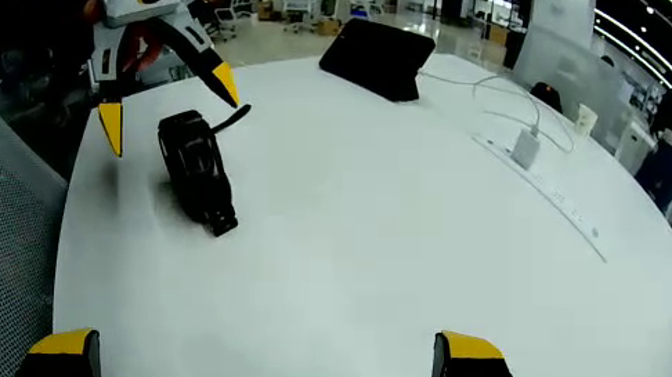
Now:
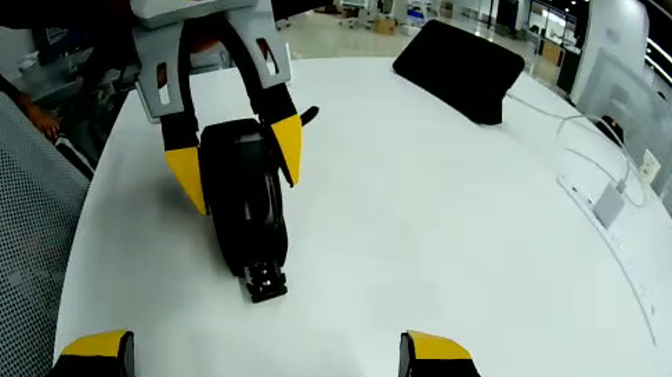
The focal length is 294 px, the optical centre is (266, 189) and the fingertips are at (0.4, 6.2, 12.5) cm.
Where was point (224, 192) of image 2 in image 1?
[180, 160]
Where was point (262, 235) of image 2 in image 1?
[212, 187]
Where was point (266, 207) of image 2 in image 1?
[211, 162]
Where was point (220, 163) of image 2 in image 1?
[174, 140]
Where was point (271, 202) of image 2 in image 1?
[214, 158]
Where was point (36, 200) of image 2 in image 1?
[28, 201]
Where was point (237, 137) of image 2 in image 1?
[184, 121]
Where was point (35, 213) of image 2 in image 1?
[28, 212]
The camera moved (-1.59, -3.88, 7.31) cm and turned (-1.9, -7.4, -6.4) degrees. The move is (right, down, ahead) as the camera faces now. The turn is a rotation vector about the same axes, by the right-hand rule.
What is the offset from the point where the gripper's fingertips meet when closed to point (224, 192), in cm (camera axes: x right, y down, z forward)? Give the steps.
Match in image 1: (180, 160)
Lens distortion: too large to triangulate
Depth ≈ 16.6 cm
Right of the camera = (x − centre x) × depth / focal length = (224 − 266) × 16.6 / 294 = -2.4 cm
Down from the camera = (y − centre y) × depth / focal length = (192 − 189) × 16.6 / 294 = 0.2 cm
Offset = (right, down, depth) − fingertips = (-2.4, 0.2, 16.6) − (0.4, 6.2, 12.5) = (-2.8, -6.0, 4.1) cm
Between the fingers? no
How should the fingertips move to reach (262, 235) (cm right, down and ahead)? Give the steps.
Match in image 1: (212, 187)
Lens distortion: small
Corrected for the turn = (212, 187) rotated by (1.9, 7.4, 6.4) degrees = (252, 174)
Shift in y = 174 − 235 = -61 px
Pixels from centre = 174 − 189 = -15 px
Depth = (focal length × move down − pixels from centre × move ahead) / shift = (294 × (-3.88) − (-15) × 7.31) / (-61) = (-1140.72 − (-109.65)) / (-61) = -1031.07 / (-61) = 16.9 cm
Right of the camera = (x − centre x) × depth / focal length = (262 − 266) × 16.9 / 294 = -0.2 cm
Down from the camera = (y − centre y) × depth / focal length = (235 − 189) × 16.9 / 294 = 2.6 cm
Offset = (right, down, depth) − fingertips = (-0.2, 2.6, 16.9) − (0.4, 6.2, 12.5) = (-0.6, -3.6, 4.4) cm
Between the fingers? no
